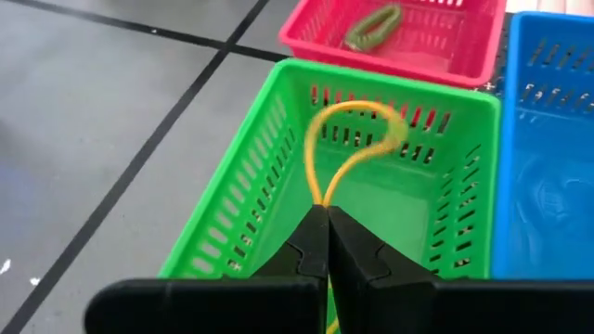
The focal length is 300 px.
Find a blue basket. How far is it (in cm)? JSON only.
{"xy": [548, 139], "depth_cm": 18.0}
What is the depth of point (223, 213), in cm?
13.7
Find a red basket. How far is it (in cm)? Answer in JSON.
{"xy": [419, 42], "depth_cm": 23.9}
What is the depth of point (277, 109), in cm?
16.2
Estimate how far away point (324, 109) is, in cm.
17.5
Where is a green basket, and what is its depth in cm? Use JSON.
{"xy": [277, 186], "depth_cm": 17.9}
